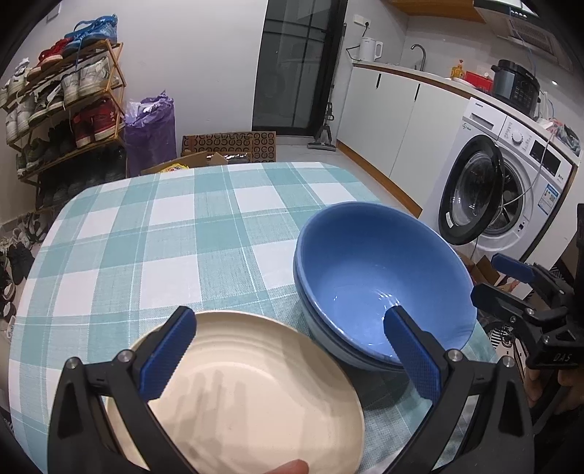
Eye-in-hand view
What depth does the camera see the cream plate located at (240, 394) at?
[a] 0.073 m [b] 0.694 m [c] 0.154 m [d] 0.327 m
[c]
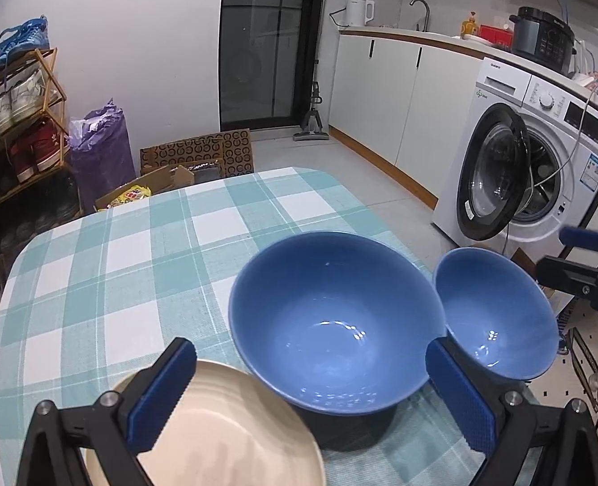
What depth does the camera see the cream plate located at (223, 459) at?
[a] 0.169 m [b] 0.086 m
[a]
